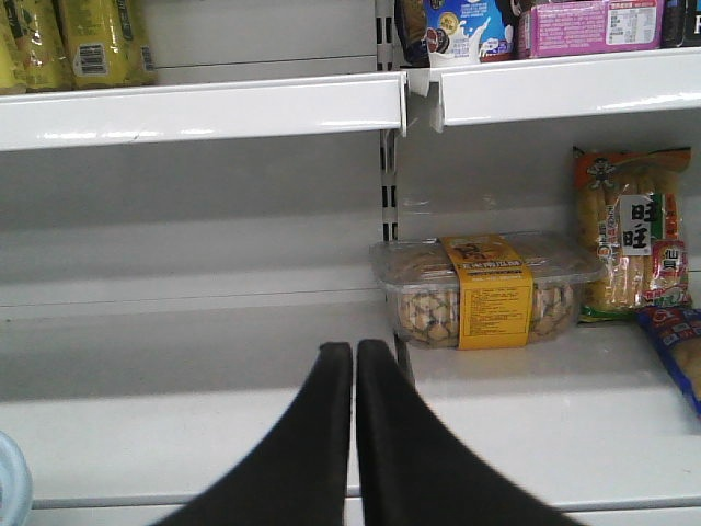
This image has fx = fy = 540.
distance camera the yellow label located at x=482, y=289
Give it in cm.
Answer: 55.1 centimetres.
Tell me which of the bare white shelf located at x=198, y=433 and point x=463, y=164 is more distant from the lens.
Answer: Point x=463, y=164.
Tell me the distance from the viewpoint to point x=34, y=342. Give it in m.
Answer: 0.692 metres.
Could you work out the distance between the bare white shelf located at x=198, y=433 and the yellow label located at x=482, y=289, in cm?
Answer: 30.5 centimetres.
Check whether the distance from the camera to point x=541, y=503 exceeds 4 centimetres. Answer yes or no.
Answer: Yes.
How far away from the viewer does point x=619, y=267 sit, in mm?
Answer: 624 millimetres.
